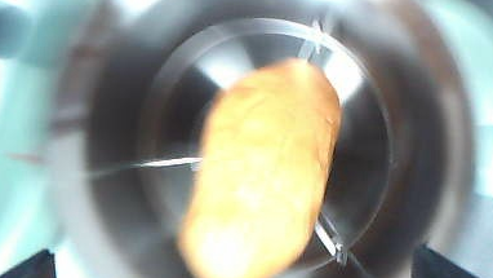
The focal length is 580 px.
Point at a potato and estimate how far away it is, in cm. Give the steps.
Location: (270, 128)
Endpoints: (201, 163), (323, 192)
Size in the image = √((323 − 201)² + (192 − 163)²) = 125 px
Real size ≈ 4.4 cm
Depth = focal length × real size ÷ size in the image = 580 × 4.4 ÷ 125 = 20.4 cm
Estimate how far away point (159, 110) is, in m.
0.23
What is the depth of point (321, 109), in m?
0.20
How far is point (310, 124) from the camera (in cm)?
20.1
